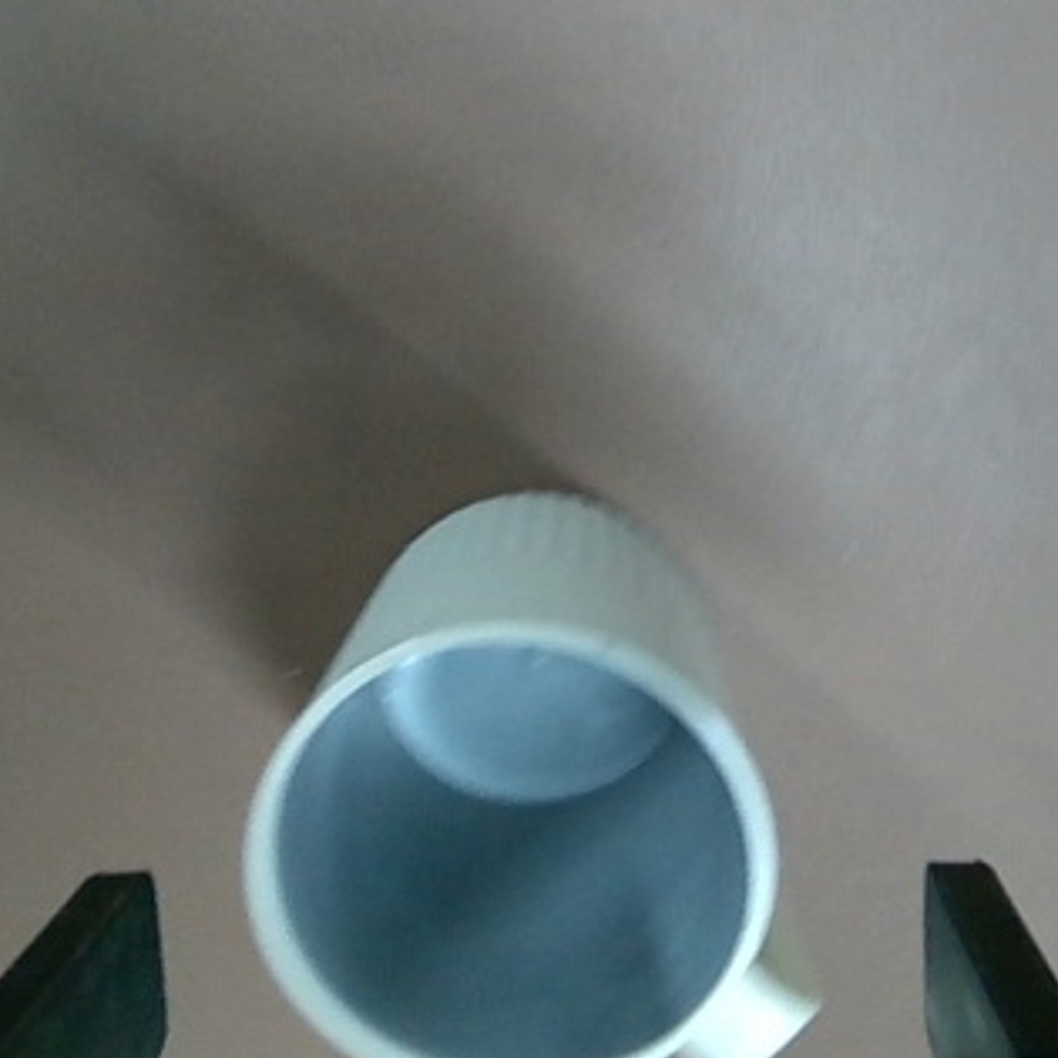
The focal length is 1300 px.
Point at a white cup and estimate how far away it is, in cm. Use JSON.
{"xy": [508, 841], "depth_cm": 27.5}
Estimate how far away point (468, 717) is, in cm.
28.9
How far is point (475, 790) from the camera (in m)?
0.291
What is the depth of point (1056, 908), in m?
0.308
